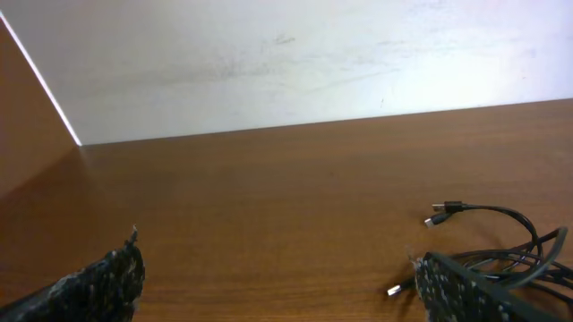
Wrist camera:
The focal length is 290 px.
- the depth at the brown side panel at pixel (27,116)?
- That's 22.5 in.
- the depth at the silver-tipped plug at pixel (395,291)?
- That's 10.2 in.
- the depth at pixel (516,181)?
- That's 14.8 in.
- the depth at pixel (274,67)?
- That's 22.5 in.
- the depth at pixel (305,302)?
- That's 10.5 in.
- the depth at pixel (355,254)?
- That's 12.1 in.
